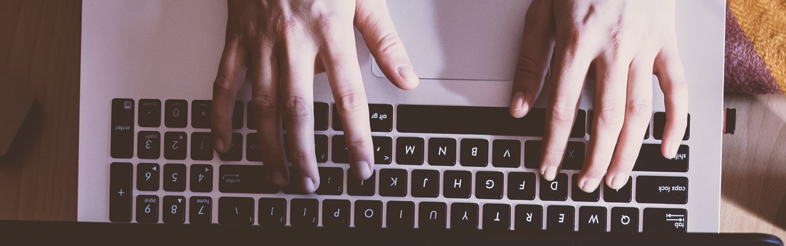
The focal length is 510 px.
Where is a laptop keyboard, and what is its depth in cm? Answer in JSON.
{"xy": [399, 177], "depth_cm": 30.5}
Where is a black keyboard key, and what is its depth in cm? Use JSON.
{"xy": [471, 122], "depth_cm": 30.1}
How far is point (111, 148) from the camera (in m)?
0.31
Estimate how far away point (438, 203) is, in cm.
30.5
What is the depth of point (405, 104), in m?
0.30
